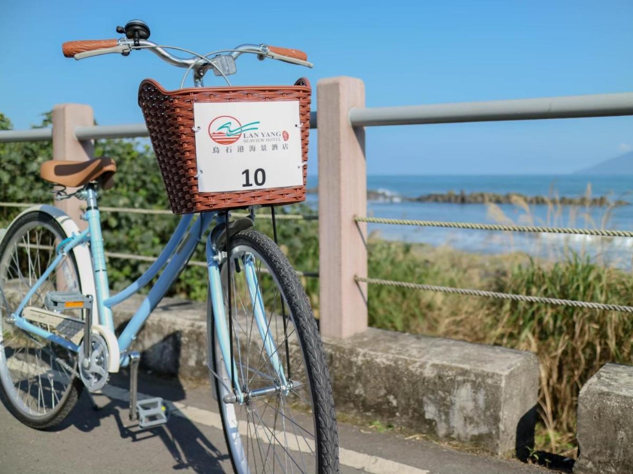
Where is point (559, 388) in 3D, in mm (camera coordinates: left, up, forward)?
(-1560, -975, 4451)

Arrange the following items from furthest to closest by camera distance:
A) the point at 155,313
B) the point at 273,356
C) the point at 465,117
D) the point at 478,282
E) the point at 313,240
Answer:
the point at 313,240
the point at 478,282
the point at 155,313
the point at 465,117
the point at 273,356

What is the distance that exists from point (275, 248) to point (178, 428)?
1.55 meters

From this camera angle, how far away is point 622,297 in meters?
4.78

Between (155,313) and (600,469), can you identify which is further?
(155,313)

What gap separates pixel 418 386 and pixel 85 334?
1.58m

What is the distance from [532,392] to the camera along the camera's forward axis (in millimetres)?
3327

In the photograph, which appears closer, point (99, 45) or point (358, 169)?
point (99, 45)

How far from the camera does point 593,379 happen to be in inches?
114

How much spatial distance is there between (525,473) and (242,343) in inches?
62.6

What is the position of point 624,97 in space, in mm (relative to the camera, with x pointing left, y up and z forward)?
(-1230, 559, 2773)

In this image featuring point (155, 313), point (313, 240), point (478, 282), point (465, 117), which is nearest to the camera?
point (465, 117)

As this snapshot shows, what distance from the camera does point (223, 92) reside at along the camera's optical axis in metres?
2.30

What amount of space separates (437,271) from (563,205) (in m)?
1.51

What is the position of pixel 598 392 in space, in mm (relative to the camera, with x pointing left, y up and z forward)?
(-1127, -621, 2776)

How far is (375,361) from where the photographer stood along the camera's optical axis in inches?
135

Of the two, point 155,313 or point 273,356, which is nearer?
point 273,356

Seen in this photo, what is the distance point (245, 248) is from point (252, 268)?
0.08 meters

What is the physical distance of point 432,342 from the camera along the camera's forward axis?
362 centimetres

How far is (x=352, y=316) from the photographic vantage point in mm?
3788

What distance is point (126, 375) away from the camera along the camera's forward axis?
4.39m

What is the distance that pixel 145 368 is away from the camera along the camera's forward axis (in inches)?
172

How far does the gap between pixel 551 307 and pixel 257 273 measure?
2.82 meters
